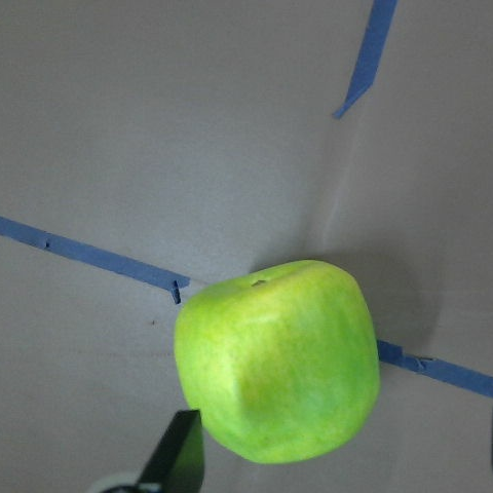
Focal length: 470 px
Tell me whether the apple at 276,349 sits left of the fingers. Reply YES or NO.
YES

